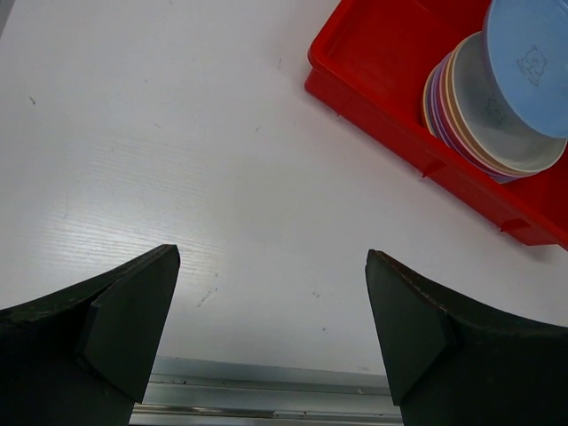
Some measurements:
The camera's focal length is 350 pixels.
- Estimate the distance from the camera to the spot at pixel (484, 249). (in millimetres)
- ~486 millimeters
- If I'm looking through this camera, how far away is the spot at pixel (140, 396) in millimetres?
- ~115 millimeters
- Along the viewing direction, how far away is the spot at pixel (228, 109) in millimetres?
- ~421 millimeters
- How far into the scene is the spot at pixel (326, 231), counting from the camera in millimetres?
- ~426 millimeters
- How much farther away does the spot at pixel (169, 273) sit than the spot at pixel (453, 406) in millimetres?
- ~65 millimeters
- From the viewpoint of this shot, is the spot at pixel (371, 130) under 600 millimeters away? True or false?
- True
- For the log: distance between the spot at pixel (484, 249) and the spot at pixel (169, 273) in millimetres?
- ~477 millimeters
